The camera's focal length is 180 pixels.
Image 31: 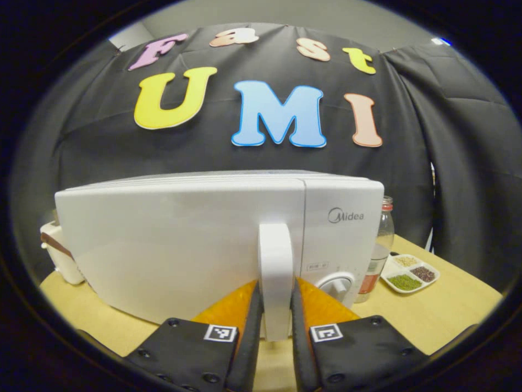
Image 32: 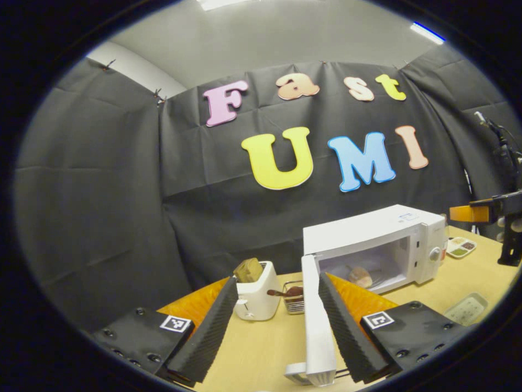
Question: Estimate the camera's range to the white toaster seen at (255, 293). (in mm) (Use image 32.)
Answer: 432

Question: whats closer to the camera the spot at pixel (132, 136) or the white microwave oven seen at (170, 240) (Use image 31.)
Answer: white microwave oven seen at (170, 240)

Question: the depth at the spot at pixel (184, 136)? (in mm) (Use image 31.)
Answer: 548

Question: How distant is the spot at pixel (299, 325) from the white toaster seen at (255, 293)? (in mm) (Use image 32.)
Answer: 196

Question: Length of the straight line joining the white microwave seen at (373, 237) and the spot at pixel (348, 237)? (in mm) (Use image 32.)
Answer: 83

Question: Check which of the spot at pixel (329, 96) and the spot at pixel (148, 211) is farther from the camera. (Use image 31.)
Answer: spot at pixel (329, 96)

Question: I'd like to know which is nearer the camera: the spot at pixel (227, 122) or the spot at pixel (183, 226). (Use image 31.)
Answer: spot at pixel (183, 226)

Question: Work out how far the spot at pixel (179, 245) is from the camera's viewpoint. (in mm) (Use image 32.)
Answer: 816

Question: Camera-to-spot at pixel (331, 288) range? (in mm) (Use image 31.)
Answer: 145

